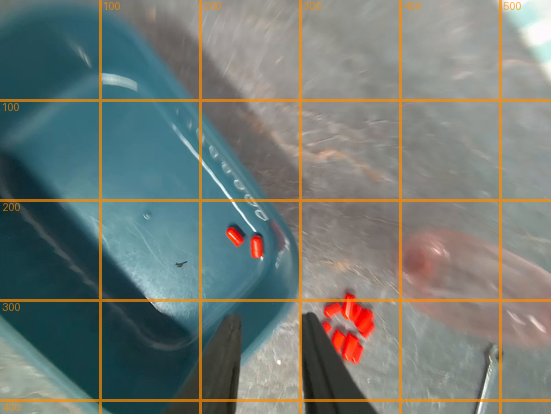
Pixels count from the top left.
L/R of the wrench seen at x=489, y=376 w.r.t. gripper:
Right
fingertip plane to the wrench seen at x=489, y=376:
109 millimetres
